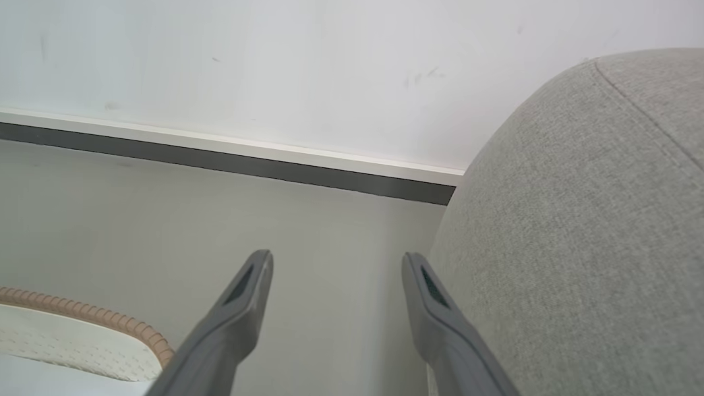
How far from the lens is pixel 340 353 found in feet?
1.208

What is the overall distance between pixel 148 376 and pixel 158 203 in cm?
33.4

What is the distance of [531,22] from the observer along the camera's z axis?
40.7 cm

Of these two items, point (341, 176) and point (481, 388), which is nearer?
point (481, 388)

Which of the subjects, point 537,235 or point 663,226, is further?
point 537,235

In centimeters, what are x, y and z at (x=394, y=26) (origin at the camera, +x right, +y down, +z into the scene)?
(5.2, -20.9, 43.0)

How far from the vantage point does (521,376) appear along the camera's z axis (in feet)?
0.432

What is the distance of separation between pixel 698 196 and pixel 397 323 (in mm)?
342

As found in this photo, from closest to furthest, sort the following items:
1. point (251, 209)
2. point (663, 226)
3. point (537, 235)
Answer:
point (663, 226) < point (537, 235) < point (251, 209)

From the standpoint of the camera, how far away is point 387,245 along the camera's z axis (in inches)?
19.86

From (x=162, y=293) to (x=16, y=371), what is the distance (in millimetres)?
160

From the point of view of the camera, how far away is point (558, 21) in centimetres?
40.4

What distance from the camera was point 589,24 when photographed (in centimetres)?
40.0

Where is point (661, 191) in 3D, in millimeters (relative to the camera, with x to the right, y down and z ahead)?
(113, -3, 120)

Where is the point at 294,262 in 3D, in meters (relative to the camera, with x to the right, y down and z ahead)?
(-0.084, 0.092, 0.465)

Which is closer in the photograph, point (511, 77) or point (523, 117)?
point (523, 117)

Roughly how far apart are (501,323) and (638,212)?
0.075m

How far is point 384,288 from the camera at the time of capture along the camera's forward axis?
44.5 centimetres

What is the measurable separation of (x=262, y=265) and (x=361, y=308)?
346 millimetres

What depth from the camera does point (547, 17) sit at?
15.81 inches

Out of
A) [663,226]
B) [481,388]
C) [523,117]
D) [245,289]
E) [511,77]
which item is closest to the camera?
[481,388]

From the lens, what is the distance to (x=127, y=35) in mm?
473

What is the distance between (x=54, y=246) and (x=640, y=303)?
2.035ft
